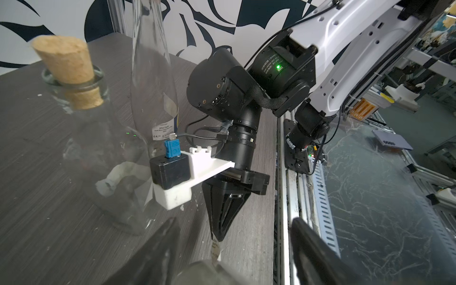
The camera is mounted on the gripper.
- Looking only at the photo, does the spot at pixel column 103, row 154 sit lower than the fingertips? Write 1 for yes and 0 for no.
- 0.
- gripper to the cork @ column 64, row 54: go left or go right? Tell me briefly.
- Going by the photo, left.
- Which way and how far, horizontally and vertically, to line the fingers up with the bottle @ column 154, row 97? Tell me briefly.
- Shift it 4.5 inches to the left and 1.2 inches up.
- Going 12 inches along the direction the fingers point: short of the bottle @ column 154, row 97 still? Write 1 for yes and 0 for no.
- 0
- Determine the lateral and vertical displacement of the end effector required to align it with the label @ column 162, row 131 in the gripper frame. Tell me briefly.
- It's 4.8 inches to the left and 1.1 inches down.
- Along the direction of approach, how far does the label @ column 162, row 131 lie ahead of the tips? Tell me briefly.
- Estimated 7.4 inches.
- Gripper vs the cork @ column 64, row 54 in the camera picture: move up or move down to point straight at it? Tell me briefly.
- Go up to aim at the cork @ column 64, row 54.
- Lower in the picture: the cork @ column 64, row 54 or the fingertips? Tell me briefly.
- The fingertips are lower in the picture.
